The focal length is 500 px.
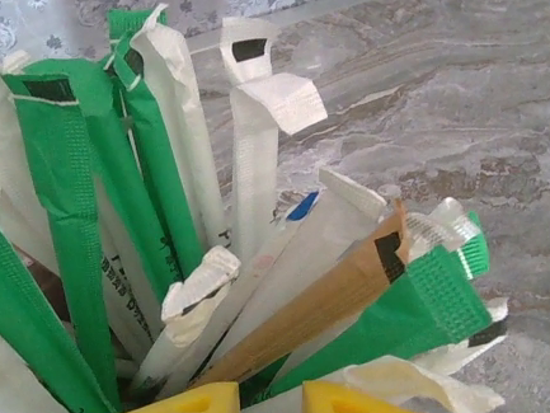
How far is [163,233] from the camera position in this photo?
137 mm

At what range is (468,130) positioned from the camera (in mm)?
412

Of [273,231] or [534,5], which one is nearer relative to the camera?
[273,231]

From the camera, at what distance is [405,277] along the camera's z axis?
0.270 ft

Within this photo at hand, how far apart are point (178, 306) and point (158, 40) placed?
2.49 inches

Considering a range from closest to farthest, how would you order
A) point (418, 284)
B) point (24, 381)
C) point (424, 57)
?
point (418, 284) < point (24, 381) < point (424, 57)

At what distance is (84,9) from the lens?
391mm

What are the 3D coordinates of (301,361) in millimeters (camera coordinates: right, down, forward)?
(6, 34, 109)

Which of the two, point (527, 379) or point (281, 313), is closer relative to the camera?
point (281, 313)

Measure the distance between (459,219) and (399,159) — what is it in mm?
294

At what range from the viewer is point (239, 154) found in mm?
124

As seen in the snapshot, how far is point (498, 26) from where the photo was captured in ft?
1.610

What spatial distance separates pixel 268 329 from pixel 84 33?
1.212ft

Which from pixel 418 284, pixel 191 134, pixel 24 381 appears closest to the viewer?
pixel 418 284

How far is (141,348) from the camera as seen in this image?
0.169 metres

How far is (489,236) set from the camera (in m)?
0.357

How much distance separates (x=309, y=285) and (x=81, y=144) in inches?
2.25

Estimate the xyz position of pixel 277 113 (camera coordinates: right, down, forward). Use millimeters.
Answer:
(1, -20, 110)

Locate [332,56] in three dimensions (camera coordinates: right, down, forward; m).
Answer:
(0.050, -0.132, 0.445)

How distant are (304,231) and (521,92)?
40.4cm

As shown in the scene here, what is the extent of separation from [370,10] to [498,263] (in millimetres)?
274

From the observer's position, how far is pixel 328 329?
10.5cm

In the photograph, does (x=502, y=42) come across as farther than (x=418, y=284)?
Yes
